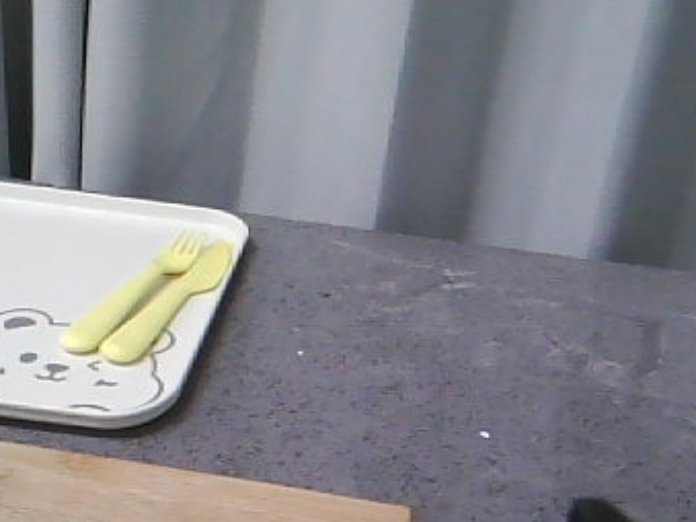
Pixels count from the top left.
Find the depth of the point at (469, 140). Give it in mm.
756
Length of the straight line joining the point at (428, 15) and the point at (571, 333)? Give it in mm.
241
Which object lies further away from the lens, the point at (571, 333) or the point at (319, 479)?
point at (571, 333)
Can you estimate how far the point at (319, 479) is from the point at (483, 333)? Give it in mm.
185
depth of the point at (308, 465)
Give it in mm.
477
